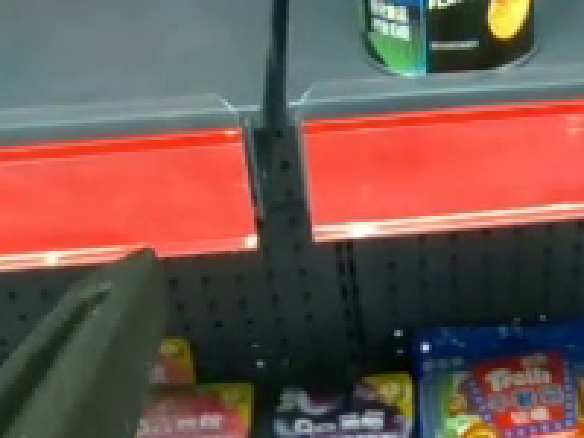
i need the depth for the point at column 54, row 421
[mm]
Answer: The depth is 99 mm.
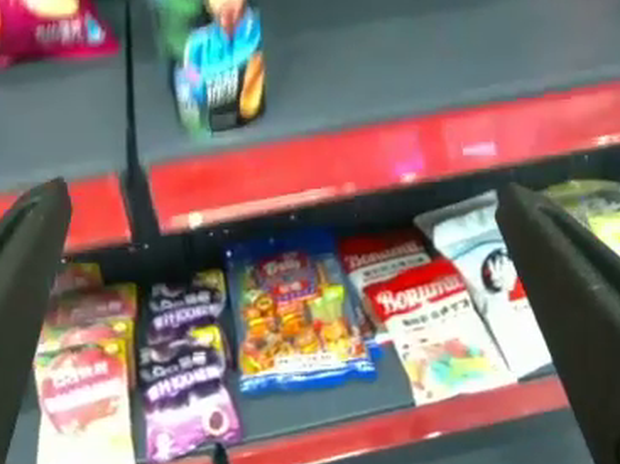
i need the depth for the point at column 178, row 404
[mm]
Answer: The depth is 643 mm.
